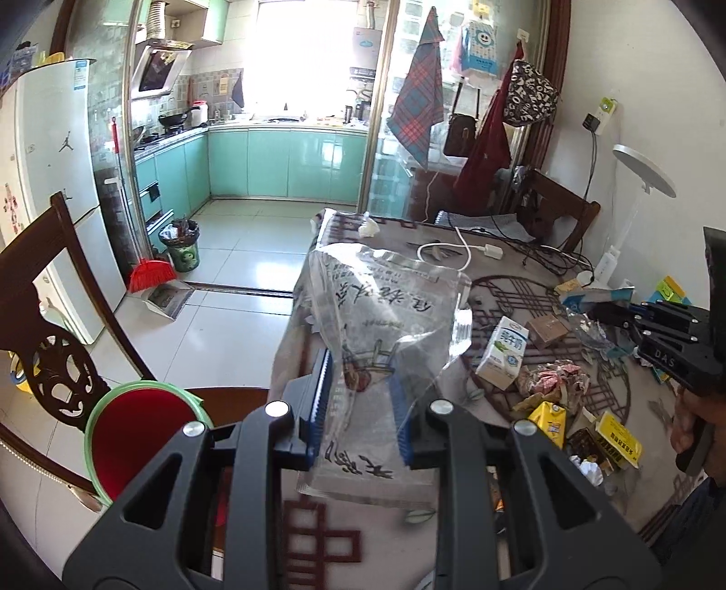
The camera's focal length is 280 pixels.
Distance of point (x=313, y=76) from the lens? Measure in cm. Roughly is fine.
~224 centimeters

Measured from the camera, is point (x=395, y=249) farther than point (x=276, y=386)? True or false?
True

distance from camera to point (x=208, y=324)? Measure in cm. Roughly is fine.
~129 centimeters

